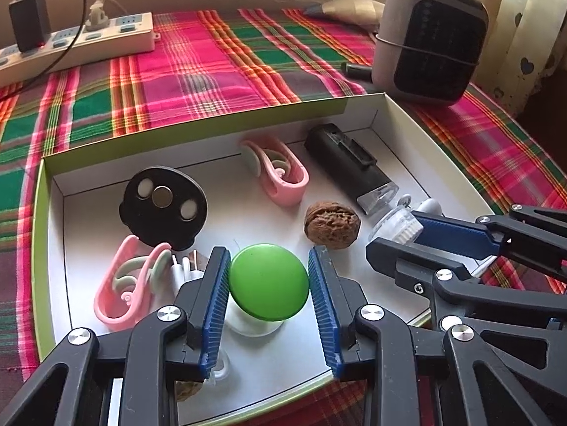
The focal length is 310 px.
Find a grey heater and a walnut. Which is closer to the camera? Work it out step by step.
Grey heater: pixel (429, 37), depth ≈ 23.0 cm
Walnut: pixel (333, 225), depth ≈ 14.7 cm
Compare the depths: 14.7 < 23.0
Closer: walnut
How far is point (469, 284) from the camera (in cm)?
9.2
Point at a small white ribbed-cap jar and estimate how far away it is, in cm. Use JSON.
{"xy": [397, 225], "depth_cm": 14.4}
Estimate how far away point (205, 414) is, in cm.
9.9
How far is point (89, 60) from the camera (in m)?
0.276
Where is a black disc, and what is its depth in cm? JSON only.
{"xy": [164, 207], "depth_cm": 14.6}
